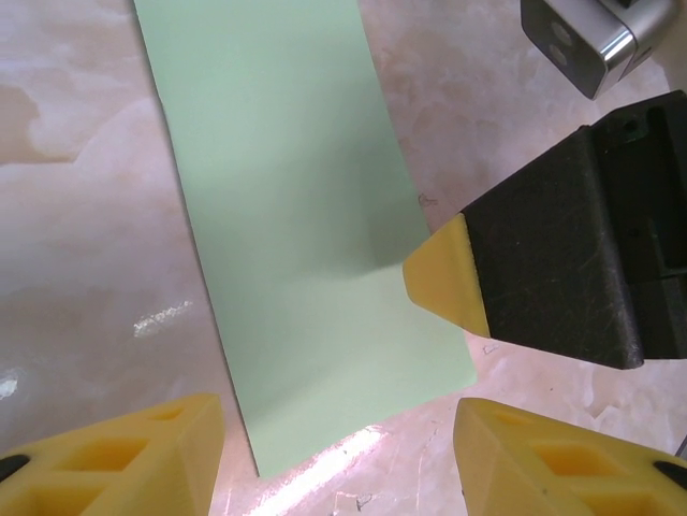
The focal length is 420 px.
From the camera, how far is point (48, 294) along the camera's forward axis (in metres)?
0.117

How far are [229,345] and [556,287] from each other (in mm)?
99

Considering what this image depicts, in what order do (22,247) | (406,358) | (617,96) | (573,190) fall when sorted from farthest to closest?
(617,96), (406,358), (22,247), (573,190)

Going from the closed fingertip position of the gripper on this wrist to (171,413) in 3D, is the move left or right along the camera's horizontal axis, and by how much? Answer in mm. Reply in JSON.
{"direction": "left", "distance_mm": 33}

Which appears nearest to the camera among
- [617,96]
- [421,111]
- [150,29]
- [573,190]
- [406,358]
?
[573,190]

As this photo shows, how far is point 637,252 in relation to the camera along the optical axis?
9.3 centimetres

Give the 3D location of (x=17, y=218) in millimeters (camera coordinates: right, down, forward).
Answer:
(-89, -12, 116)

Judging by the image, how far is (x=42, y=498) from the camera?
0.059 metres

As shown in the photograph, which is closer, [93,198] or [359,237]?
[93,198]

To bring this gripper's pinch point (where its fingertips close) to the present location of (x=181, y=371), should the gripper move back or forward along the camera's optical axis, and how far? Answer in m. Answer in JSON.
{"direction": "forward", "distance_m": 0.038}

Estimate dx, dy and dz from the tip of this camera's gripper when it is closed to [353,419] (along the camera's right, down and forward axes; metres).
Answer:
(0.006, 0.026, 0.066)

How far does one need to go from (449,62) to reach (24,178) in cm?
19.8

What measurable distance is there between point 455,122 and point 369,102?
54mm

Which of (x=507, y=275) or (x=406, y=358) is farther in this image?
(x=406, y=358)

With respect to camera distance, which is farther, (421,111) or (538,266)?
(421,111)

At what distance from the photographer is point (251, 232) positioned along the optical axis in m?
0.150

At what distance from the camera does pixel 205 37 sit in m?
0.153

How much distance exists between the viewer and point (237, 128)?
0.505 feet

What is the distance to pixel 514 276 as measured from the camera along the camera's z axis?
0.344ft

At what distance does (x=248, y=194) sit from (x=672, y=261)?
124 millimetres

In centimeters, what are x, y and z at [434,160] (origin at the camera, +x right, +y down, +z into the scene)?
(4.7, -4.9, 20.4)

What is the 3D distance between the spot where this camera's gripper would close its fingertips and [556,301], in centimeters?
5.7

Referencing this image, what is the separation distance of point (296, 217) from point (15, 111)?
91 mm

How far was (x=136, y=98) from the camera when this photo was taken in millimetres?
137

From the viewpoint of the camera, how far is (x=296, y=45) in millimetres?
173

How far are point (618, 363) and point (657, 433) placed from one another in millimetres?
248

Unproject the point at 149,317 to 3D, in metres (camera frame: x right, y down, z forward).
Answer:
(-0.057, 0.017, 0.129)
